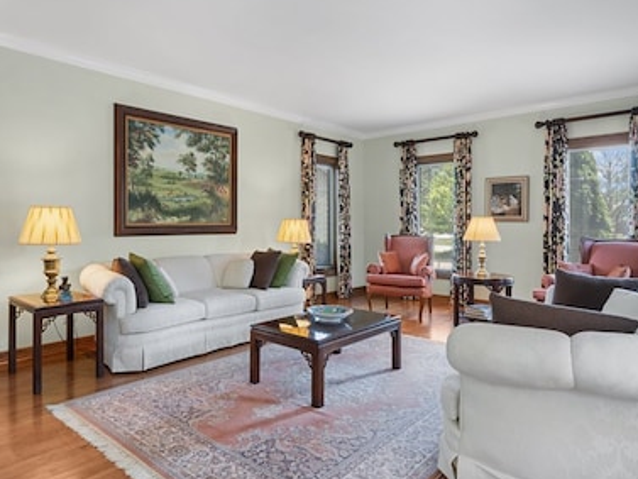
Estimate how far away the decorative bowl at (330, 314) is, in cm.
383.7
